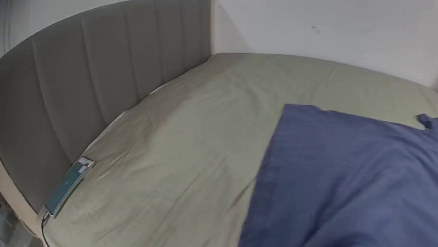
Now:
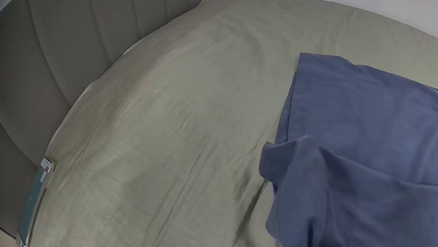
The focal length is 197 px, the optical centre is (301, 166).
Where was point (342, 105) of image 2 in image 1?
[309, 138]
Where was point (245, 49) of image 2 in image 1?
[246, 101]
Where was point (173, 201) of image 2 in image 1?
[195, 188]
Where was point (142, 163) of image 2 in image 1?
[175, 167]
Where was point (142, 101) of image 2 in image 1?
[173, 130]
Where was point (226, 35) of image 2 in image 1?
[232, 89]
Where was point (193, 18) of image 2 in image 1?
[206, 72]
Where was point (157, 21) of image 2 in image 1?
[177, 71]
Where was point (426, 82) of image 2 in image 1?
[386, 119]
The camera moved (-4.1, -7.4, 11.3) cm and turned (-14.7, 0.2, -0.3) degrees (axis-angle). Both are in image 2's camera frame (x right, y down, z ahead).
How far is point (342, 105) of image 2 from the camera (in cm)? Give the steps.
Same point in image 1: (309, 138)
Lens distortion: small
With the camera's turn undone = (309, 138) rotated by (14.7, -0.2, 0.3) degrees = (309, 83)
Disparity in x = 309 - 342 = -33 px
Pixels from centre = 309 - 301 = 8 px
Depth = (focal length * move right - pixels from centre * move ahead) / disparity = (197 * (-4.1) - 8 * 11.3) / (-33) = (-807.7 - 90.4) / (-33) = -898.1 / (-33) = 27.2 cm
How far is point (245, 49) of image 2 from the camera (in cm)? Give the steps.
Same point in image 1: (246, 101)
Lens distortion: too large to triangulate
Depth by eye ~ 33.3 cm
